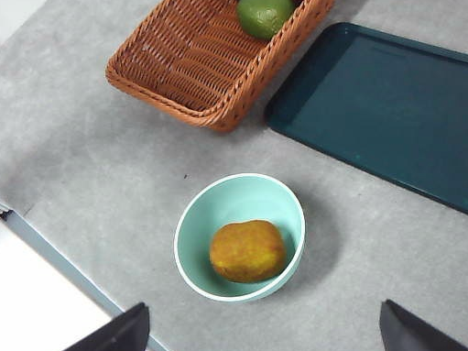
Query: Is the golden fruit @ (246, 251) too big across to fit between gripper fingers set to 10cm? Return JSON.
Result: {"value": false}
Query: right or left: where does the dark tray @ (413, 111) have to go to get to the golden fruit @ (246, 251)? Return JSON.
Result: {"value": "left"}
Query: In screen terms, is the dark tray @ (413, 111) up or down from the green fruit @ (266, 12)? Return JSON.
Result: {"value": "down"}
